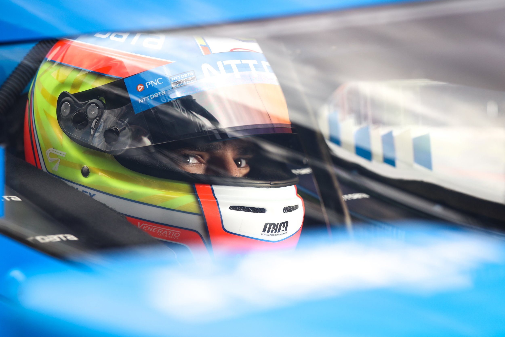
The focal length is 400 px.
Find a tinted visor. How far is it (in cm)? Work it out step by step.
Location: (184, 123)
Endpoints: (56, 113), (291, 131)
Span in the image = √((291 - 56)² + (131 - 113)²) = 236 px
Real span ≈ 26.4 cm
Distance from the camera = focal length × real span / span in the image = 400 × 26.4 / 236 = 44.7 cm
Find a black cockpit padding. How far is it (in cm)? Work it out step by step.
Location: (74, 208)
Endpoints: (5, 168), (160, 244)
Span in the image = √((160 - 5)² + (244 - 168)²) = 173 px
Real span ≈ 16.4 cm
Distance from the camera = focal length × real span / span in the image = 400 × 16.4 / 173 = 37.9 cm
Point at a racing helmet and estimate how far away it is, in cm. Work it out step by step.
Location: (169, 137)
Endpoints: (38, 72), (303, 203)
Span in the image = √((303 - 38)² + (203 - 72)²) = 296 px
Real span ≈ 33.9 cm
Distance from the camera = focal length × real span / span in the image = 400 × 33.9 / 296 = 45.8 cm
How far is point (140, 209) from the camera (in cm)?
47.3
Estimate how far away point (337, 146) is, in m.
0.418
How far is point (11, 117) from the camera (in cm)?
50.2
